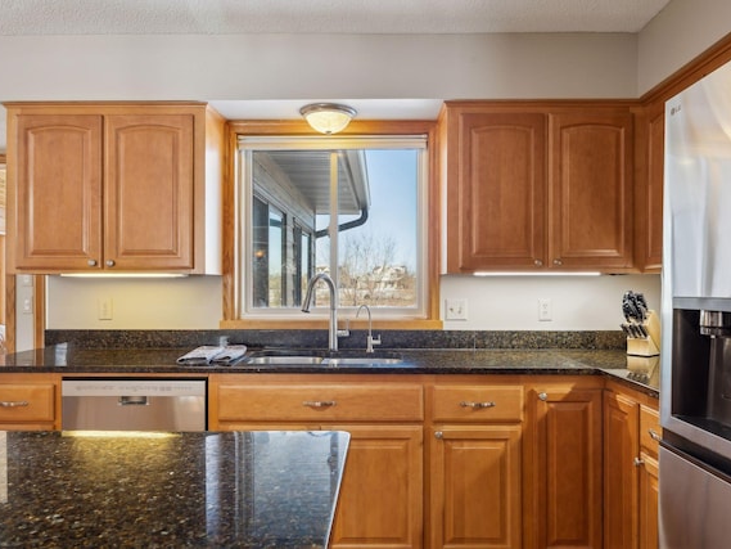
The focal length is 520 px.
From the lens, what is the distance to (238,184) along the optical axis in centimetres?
293

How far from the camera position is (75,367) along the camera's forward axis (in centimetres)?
224

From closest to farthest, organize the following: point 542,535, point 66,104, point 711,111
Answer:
point 711,111, point 542,535, point 66,104

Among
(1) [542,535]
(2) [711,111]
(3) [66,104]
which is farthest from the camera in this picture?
(3) [66,104]

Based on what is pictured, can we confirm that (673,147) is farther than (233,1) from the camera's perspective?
No

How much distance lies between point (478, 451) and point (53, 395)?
1843 millimetres

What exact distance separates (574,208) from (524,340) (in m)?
0.75

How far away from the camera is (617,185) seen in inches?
96.9

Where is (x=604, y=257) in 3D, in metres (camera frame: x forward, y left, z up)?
(2.46, -1.15, 0.08)

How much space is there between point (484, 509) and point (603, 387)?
0.71 meters

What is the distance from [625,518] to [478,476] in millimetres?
563

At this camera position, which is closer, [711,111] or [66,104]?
[711,111]

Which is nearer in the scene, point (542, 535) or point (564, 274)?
point (542, 535)

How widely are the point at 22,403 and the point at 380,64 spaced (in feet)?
7.29

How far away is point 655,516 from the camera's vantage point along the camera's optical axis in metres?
1.76

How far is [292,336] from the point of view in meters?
2.78

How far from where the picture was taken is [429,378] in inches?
86.3

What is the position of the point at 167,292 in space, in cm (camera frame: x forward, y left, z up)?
(286, 109, -10)

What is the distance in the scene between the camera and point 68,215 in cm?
252

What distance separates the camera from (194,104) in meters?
2.52

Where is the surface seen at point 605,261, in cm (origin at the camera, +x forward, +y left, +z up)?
(246, -115, 6)

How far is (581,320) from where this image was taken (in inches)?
109

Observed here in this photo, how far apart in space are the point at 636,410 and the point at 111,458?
5.67 ft
